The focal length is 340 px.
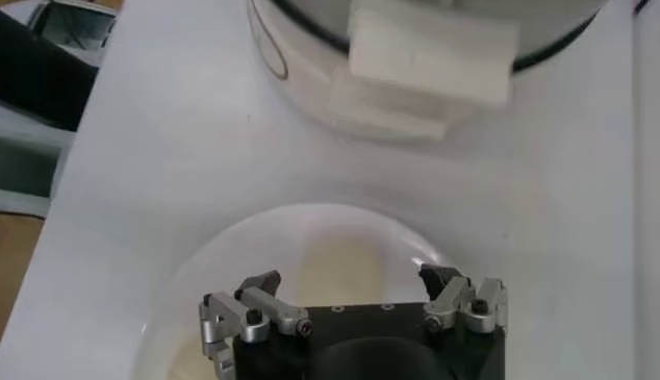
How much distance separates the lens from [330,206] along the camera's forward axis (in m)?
0.338

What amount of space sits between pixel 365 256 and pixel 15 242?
107.1 centimetres

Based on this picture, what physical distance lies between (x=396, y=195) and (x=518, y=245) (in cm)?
14.9

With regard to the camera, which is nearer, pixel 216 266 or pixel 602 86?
pixel 216 266

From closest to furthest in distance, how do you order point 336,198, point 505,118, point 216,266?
point 216,266
point 336,198
point 505,118

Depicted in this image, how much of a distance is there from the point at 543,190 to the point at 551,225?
0.136 feet

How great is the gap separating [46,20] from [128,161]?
0.820 metres

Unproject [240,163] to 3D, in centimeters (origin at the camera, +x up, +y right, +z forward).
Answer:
(2.6, -9.1, 35.1)

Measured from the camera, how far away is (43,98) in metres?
0.715

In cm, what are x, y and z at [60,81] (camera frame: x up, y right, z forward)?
(23.1, -57.6, 73.4)

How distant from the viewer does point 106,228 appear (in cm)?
32.0

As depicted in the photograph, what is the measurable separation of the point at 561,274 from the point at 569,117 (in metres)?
0.193

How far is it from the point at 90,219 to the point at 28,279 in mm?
70

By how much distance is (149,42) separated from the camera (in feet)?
1.191

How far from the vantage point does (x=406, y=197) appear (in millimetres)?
368

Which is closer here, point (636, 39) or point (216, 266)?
point (216, 266)

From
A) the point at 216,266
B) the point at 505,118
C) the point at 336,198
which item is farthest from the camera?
the point at 505,118

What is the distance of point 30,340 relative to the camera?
0.293m

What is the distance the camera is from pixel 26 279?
30.2 cm

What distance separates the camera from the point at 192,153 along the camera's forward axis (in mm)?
346

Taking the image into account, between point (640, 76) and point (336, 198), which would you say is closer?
point (336, 198)

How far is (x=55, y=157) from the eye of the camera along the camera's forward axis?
0.770 m

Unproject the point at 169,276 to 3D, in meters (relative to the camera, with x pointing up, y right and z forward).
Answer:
(-0.081, -0.150, 0.319)
